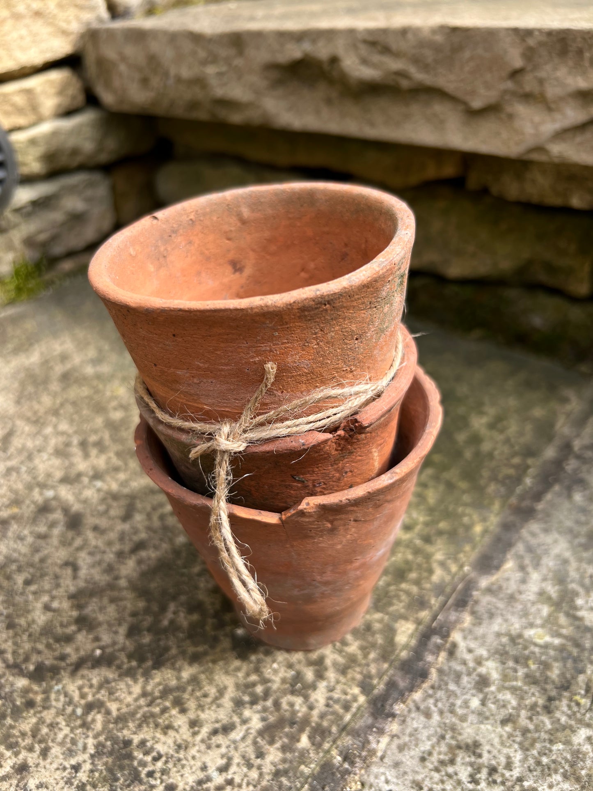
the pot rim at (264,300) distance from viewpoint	24.1 centimetres.
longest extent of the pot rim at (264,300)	9.4 centimetres.
